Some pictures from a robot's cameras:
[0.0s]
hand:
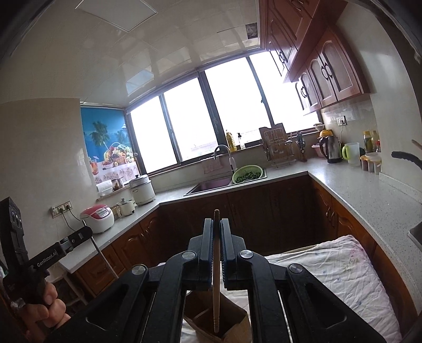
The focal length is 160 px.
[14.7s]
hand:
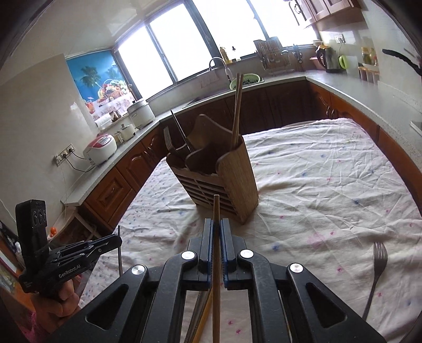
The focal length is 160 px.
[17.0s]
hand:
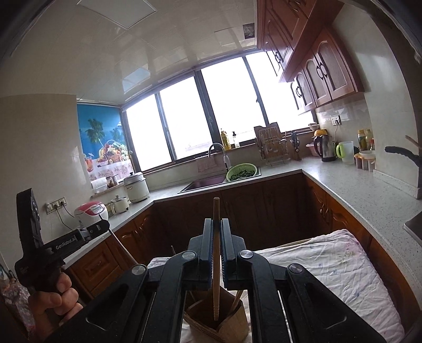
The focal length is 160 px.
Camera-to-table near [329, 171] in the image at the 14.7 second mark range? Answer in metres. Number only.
0.28
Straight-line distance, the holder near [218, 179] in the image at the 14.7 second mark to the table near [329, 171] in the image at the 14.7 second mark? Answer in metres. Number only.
0.25
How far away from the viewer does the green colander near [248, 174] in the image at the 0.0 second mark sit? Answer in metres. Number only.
1.58
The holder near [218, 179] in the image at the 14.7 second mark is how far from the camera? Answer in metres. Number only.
0.23
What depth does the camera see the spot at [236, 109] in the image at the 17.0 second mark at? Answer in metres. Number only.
1.88
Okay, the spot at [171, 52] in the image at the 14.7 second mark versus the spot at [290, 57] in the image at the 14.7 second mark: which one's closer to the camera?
spot at [290, 57] in the image at the 14.7 second mark
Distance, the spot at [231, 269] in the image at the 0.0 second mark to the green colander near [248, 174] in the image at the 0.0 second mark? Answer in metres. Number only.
1.55
